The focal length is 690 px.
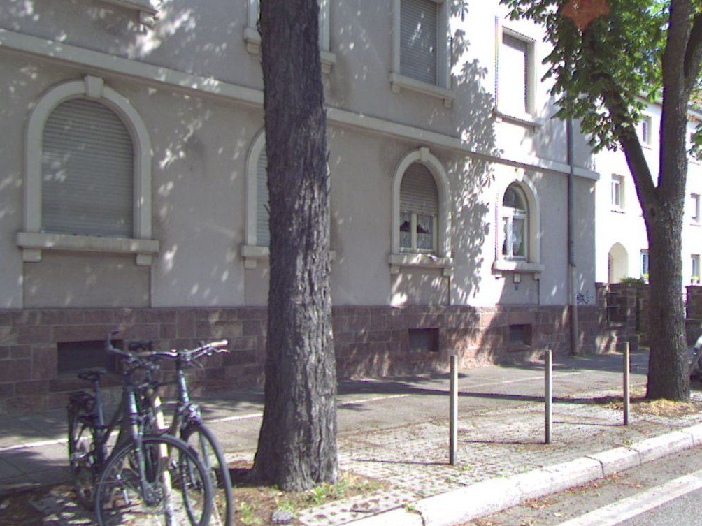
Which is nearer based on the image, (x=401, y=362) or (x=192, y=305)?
(x=192, y=305)

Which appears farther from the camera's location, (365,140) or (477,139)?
(477,139)

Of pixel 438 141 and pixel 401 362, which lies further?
pixel 438 141

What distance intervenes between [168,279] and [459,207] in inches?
245

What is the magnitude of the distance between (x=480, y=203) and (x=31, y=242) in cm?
851

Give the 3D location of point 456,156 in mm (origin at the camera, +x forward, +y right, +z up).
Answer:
(13118, 1951, 1900)

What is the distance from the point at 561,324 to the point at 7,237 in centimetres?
1150

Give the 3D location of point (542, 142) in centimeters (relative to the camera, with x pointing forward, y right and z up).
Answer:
(1510, 404, 246)

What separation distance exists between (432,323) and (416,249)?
1313 mm

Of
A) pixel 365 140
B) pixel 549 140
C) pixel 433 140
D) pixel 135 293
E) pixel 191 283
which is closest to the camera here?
pixel 135 293

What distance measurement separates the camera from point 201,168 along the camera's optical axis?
9313 mm

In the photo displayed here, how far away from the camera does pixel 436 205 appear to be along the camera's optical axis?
12842 millimetres

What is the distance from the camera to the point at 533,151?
14843 millimetres

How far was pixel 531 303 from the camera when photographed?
577 inches

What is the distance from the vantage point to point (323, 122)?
506 cm

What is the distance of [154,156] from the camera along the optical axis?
883cm

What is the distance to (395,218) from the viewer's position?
11861 mm

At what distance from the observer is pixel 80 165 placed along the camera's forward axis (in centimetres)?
830

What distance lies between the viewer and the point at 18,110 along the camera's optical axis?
771cm

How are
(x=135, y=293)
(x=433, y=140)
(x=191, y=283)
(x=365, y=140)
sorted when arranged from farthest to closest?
(x=433, y=140)
(x=365, y=140)
(x=191, y=283)
(x=135, y=293)

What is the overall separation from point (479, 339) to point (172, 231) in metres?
6.67

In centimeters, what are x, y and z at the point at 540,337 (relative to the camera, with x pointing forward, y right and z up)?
(1475, 396, -150)

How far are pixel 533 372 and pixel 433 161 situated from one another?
4002 millimetres
